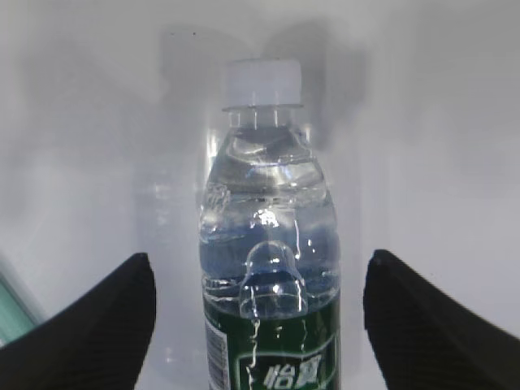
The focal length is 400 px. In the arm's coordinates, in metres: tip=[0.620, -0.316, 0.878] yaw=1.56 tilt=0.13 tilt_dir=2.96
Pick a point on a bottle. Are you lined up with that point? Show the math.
Bottle: at (268, 210)
Going straight down, the gripper lands at: (254, 218)
Offset right in the image: about 0.006 m
Offset up in the image: about 0.003 m
Image right, in the arm's axes = (cos(yaw), sin(yaw)) = (cos(1.56), sin(1.56)) = (0.011, 1.000)
Image up, in the arm's axes = (-sin(yaw), cos(yaw)) = (-1.000, 0.011)
Move = offset right * image right + offset up * image up = 0.006 * (0.011, 1.000) + 0.003 * (-1.000, 0.011) = (-0.003, 0.006) m
Target = tip + move = (0.620, -0.316) + (-0.003, 0.006) = (0.617, -0.310) m
Length of the move = sqrt((-0.003)^2 + 0.006^2) = 0.007 m
Lined up (within 0.02 m)? 0.007 < 0.02, so yes
